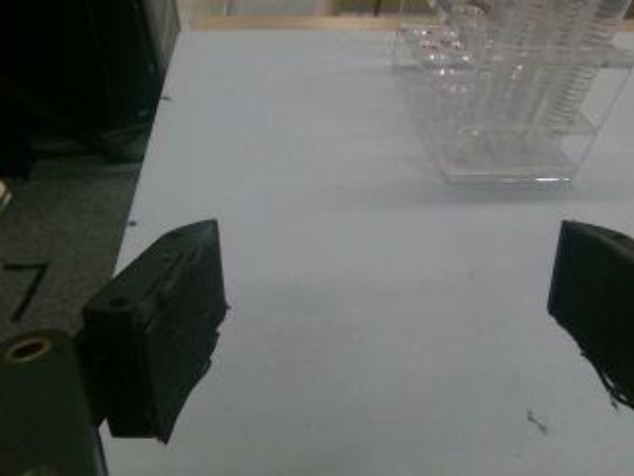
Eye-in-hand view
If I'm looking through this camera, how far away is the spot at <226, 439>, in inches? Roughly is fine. It's 5 in away.
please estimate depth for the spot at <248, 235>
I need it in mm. 204 mm or so.
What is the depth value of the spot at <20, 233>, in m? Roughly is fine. I'd estimate 1.16 m.
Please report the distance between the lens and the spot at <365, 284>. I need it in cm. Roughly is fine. It's roughly 18 cm from the lens.
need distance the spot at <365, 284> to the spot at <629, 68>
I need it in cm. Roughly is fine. 16 cm
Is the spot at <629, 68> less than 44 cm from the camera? Yes.
